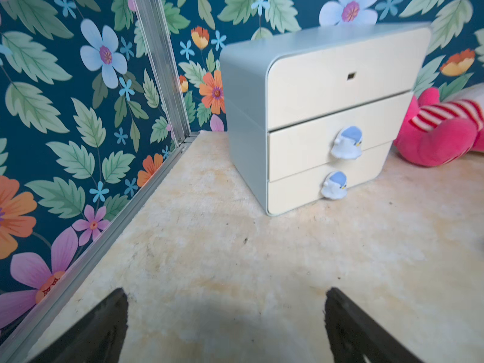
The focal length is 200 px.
What's the left-right and up-down distance between where the gripper is pointing and the pink striped plush near (x=458, y=132) (cm)? A rough figure will do. Reply in plain English.
Just 26 centimeters to the right and 3 centimeters up.
what is distance of the pink striped plush near (x=458, y=132) to the camera
In cm, please. A rough figure will do. Reply in plain English.
Depth: 24 centimeters.
